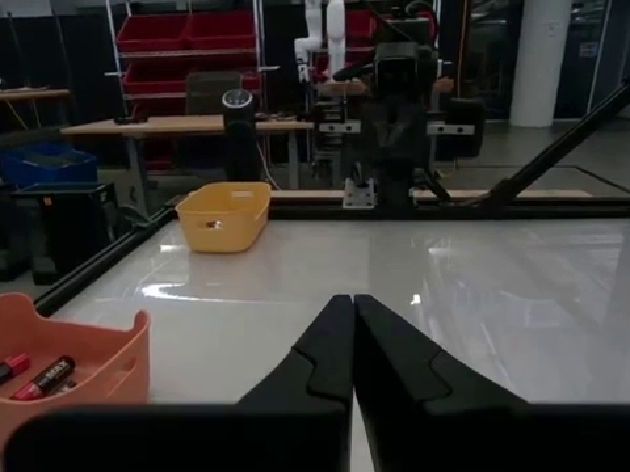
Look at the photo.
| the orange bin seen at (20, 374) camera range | 0.33 meters |
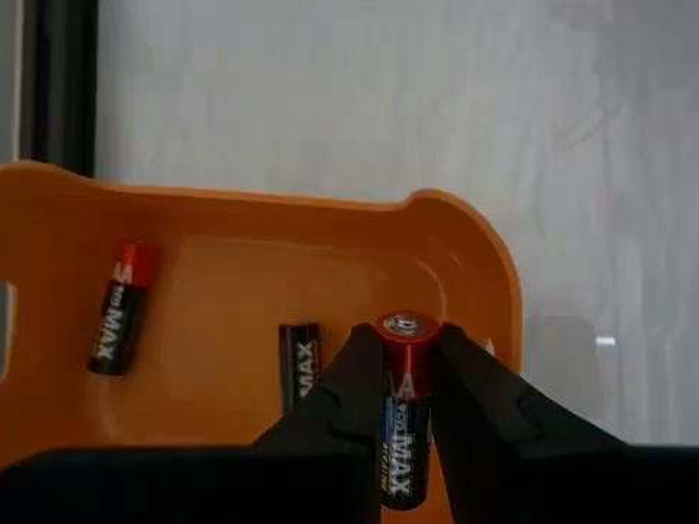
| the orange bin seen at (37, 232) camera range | 0.14 meters |
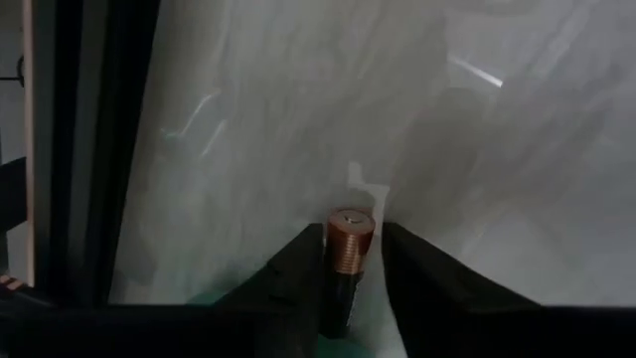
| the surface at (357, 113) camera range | 0.09 meters |
